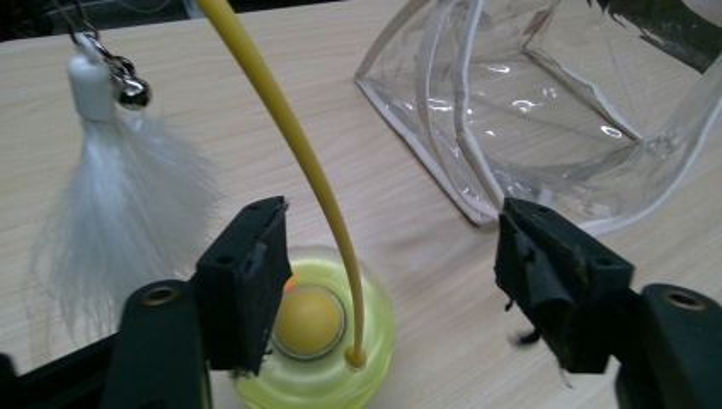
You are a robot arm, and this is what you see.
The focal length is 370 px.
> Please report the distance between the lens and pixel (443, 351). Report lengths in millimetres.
235 millimetres
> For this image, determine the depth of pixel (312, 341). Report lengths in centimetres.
16.8 centimetres
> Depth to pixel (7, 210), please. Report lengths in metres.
0.250 metres
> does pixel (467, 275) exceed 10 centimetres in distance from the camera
Yes
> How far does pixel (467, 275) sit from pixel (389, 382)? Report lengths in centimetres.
9.6 centimetres
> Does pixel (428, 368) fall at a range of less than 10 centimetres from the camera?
No
